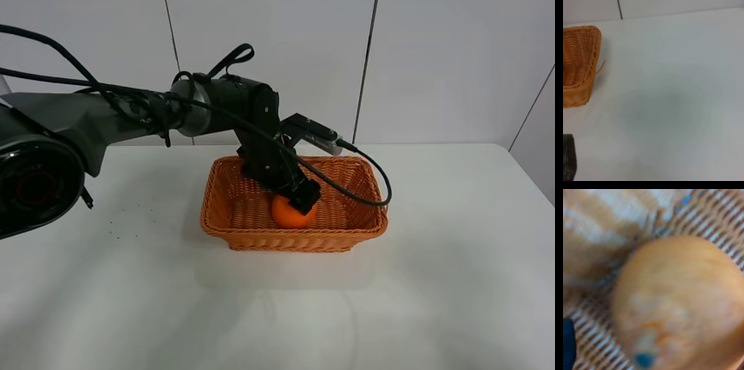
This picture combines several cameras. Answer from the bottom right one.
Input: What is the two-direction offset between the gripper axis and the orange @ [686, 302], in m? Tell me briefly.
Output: Correction is 0.010 meters to the right and 0.028 meters up.
